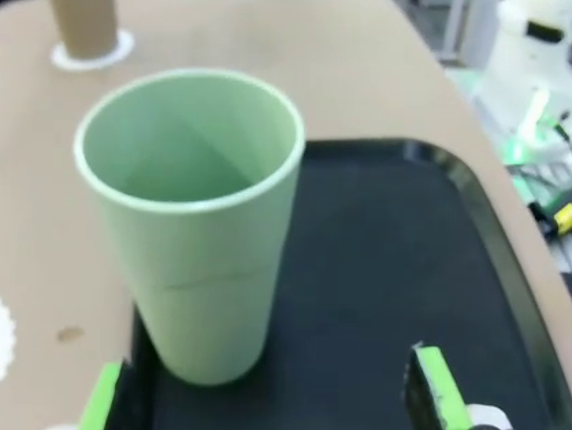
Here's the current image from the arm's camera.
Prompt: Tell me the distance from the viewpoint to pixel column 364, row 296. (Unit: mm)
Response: 319 mm

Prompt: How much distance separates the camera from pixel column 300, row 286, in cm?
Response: 32.1 cm

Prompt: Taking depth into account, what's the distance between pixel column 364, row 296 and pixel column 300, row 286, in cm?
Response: 4.2 cm

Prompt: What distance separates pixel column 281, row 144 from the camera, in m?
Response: 0.204 m

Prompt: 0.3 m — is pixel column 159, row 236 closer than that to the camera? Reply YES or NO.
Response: YES

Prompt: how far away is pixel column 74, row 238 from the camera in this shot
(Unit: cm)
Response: 34.0 cm

